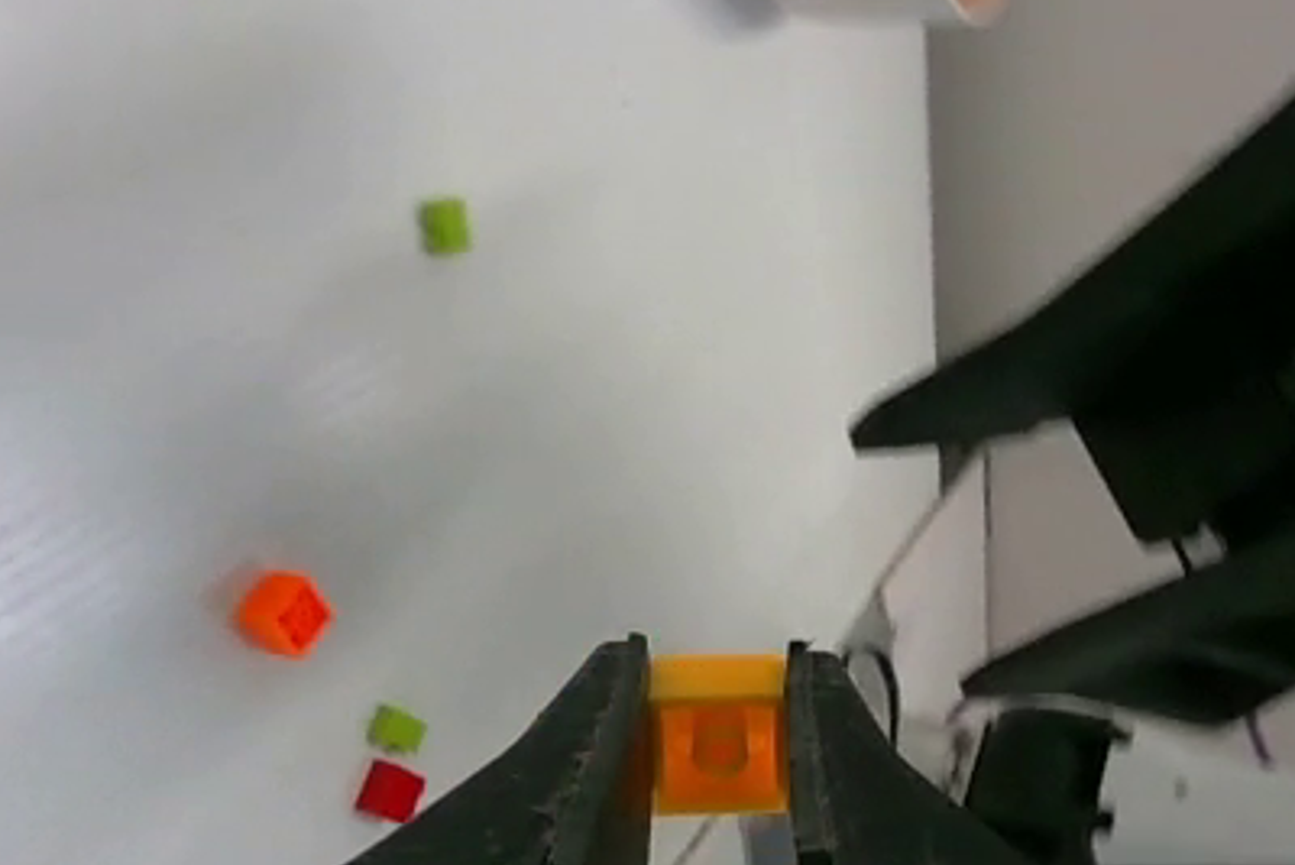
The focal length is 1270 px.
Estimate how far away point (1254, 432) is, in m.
0.286
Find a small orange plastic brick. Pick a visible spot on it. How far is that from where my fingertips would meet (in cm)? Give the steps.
Where the fingertips would meet: pixel (718, 671), depth ~ 14.9 cm
Small orange plastic brick: pixel (286, 610), depth ~ 32.9 cm
Ahead = object depth - fingertip depth = 32.9 - 14.9 = 18.0 cm
Right of the fingertips ~ -12.0 cm
Down from the fingertips ~ 0.7 cm
Distance = sqrt(ahead**2 + right**2 + down**2) = sqrt(18.0**2 + (-12.0)**2 + 0.7**2) = 21.6 cm
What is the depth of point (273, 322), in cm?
32.7
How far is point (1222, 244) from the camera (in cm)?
26.3
